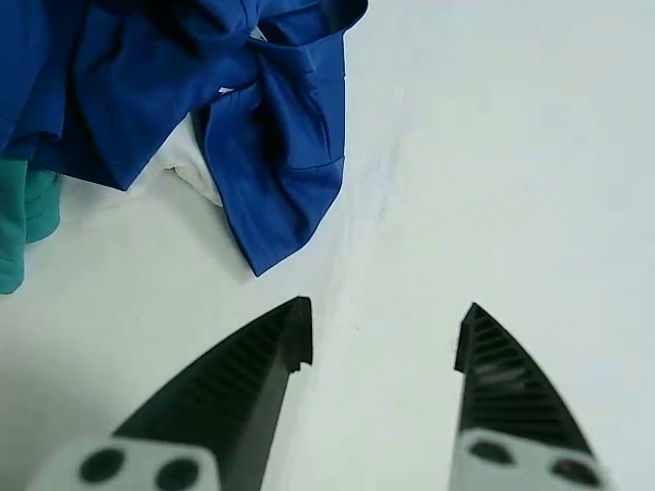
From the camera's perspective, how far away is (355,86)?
0.31 metres

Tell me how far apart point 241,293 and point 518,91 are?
0.26m

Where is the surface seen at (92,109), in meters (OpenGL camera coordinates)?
(-0.121, 0.067, -0.229)

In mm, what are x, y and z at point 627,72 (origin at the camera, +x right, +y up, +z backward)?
(249, 149, -396)

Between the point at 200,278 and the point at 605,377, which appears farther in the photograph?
the point at 605,377

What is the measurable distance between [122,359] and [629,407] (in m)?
0.37

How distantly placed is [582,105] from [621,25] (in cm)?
9.5

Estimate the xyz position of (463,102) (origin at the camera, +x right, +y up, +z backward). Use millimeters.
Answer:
(93, 105, -339)

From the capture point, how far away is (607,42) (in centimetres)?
39.1

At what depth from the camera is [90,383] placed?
0.24m

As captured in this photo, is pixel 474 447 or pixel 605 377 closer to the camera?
pixel 474 447

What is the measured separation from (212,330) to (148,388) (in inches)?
1.74

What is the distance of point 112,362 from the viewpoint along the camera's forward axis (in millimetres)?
250

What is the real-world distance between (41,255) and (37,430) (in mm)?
90

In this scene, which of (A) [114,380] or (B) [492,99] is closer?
(A) [114,380]

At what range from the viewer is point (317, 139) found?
286mm

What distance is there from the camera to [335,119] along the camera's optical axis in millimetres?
292

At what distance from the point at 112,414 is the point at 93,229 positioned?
3.94 inches

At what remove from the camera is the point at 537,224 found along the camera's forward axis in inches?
13.75

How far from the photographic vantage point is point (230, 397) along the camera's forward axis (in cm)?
9.2

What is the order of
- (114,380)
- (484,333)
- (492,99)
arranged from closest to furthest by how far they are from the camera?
(484,333) < (114,380) < (492,99)

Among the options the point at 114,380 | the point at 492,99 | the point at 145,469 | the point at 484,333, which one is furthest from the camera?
the point at 492,99

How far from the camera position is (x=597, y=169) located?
37.4 cm
